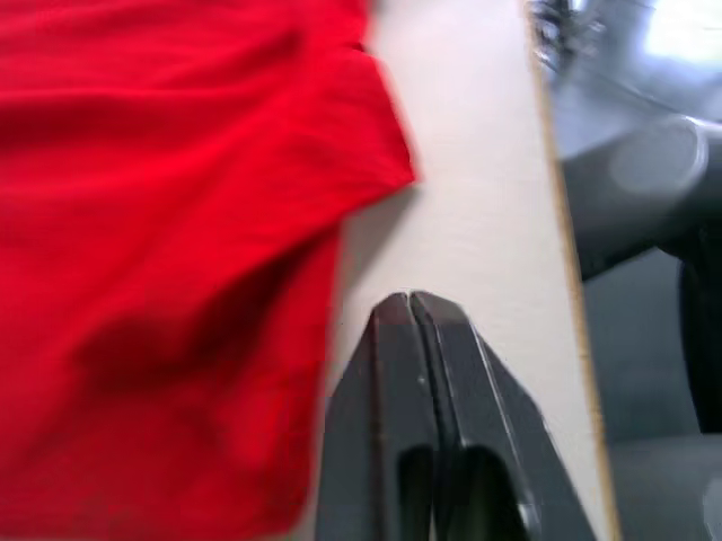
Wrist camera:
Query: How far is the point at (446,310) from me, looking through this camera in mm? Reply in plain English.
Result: The camera sees the point at (446,310) at a depth of 77 mm.
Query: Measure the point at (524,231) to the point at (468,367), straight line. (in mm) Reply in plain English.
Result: In the real scene, the point at (524,231) and the point at (468,367) are separated by 60 mm, point to point.
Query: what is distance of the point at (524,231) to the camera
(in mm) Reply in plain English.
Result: In this image, the depth of the point at (524,231) is roughly 114 mm.
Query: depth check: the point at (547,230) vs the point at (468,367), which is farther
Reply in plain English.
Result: Between the point at (547,230) and the point at (468,367), the greater distance from the camera belongs to the point at (547,230).
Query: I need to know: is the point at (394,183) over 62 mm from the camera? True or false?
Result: true
